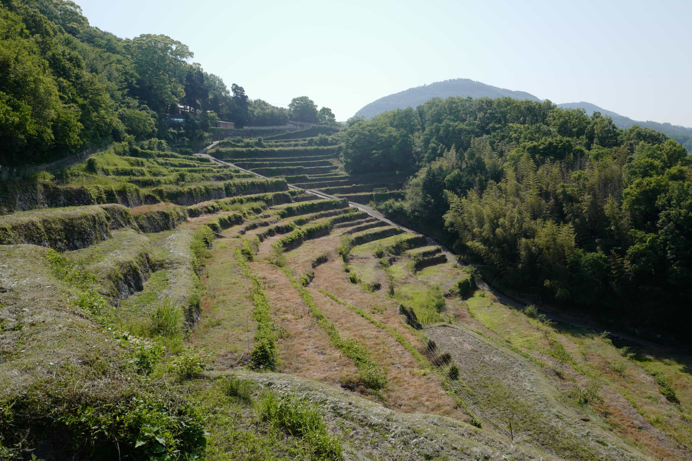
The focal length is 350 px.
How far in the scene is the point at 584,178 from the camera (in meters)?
27.4

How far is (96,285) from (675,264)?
29.5 m

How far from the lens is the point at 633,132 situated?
3142 cm

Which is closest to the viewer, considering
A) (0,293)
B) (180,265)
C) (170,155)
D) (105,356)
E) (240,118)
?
(105,356)

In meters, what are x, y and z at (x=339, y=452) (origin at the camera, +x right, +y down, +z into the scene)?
(-0.13, 4.20, 6.60)

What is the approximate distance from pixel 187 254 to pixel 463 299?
65.3ft

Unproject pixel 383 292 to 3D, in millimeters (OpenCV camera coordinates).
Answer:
(2563, 4226, 23766)

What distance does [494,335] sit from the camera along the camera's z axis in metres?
21.0

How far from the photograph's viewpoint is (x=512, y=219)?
28.6 meters

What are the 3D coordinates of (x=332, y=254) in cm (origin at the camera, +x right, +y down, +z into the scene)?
(-110, 192, 2827)

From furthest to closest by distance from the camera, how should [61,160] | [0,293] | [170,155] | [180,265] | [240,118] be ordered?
[240,118]
[170,155]
[61,160]
[180,265]
[0,293]

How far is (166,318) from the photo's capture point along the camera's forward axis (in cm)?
1024

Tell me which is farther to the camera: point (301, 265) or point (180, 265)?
point (301, 265)

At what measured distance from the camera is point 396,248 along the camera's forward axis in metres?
34.6

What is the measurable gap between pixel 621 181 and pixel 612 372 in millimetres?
15148

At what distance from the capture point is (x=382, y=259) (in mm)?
30047

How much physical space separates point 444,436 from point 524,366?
997cm

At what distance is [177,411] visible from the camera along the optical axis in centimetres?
615

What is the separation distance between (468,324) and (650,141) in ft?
80.5

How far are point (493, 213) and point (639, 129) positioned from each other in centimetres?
1560

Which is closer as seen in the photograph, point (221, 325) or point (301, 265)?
point (221, 325)

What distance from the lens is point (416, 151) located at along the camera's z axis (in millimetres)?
55688

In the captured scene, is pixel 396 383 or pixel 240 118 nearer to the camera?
pixel 396 383
